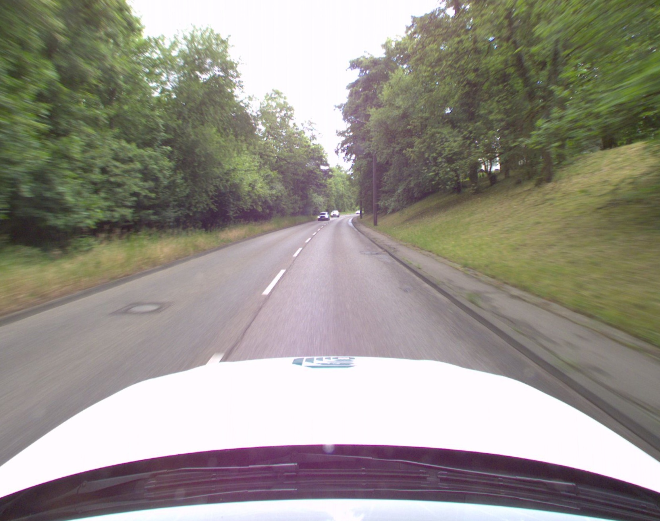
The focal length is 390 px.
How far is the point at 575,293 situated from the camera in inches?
226

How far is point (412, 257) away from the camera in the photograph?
1175cm

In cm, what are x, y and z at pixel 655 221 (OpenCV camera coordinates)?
(627, -78, 761)

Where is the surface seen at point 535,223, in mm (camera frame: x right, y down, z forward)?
(5829, -1075, 11098)

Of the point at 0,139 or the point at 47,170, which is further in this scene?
the point at 47,170

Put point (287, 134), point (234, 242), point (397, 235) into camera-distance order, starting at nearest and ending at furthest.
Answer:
point (234, 242), point (397, 235), point (287, 134)

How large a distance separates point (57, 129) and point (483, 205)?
56.1 ft

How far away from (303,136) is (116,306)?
58972 mm

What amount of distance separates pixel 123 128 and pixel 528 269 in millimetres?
15371

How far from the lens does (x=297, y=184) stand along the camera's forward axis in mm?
60360

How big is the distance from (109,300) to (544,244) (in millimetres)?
9295

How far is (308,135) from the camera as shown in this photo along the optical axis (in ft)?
241

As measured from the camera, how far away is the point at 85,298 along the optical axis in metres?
6.95

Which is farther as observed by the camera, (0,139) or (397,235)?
(397,235)

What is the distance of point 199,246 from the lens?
14535 millimetres

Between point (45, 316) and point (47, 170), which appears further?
point (47, 170)

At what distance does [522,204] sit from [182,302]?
503 inches

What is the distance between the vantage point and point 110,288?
25.7 ft

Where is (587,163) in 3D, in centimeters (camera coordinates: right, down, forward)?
(1121, -426, 1679)

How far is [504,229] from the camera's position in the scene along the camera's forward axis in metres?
12.0

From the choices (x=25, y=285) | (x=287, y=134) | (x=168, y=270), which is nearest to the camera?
(x=25, y=285)

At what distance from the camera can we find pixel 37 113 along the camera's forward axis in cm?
722

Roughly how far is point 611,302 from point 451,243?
7508 mm
